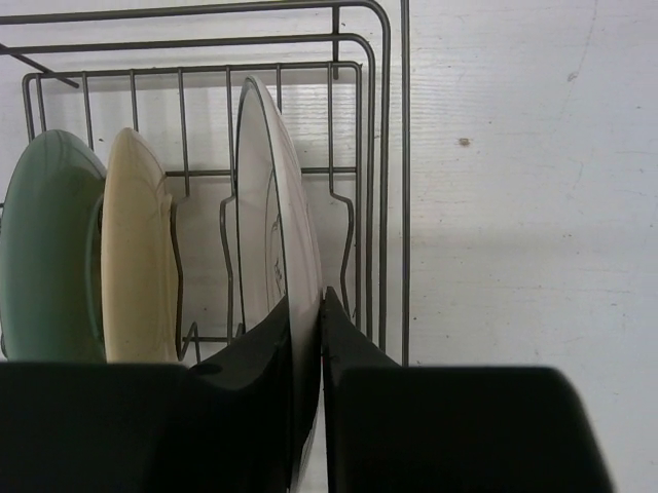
Of the two, the cream plate @ [133, 247] and the surface at [632, 133], which one is farther back? surface at [632, 133]
I want to know how far the surface at [538, 382] is from the camera. Use metres. Just the number. 0.034
How far away does the surface at [361, 115] sit from the point where this was shot (metres)? Just the number. 0.260
How big is the depth gap between the surface at [415, 17] and the surface at [369, 343] (metres)? Just the number. 0.153
Give an estimate of the distance between the blue-teal plate @ [45, 257] and the cream plate @ [133, 247]. Use metres. Just the number. 0.032
closer one? the surface at [532, 312] / the blue-teal plate @ [45, 257] blue-teal plate @ [45, 257]
